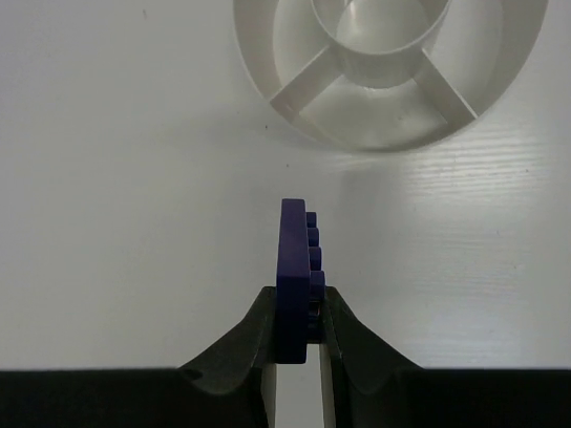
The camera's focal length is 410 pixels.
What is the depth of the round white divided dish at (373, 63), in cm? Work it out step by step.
True size ≈ 13.5 cm
Opposite edges: (245, 63), (524, 63)
Size in the image = 524 - 245 = 279 px
Distance = focal length · true size / size in the image = 410 · 13.5 / 279 = 19.8 cm
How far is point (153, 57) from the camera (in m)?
0.311
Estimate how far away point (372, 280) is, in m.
0.312
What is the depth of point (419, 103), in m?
0.271
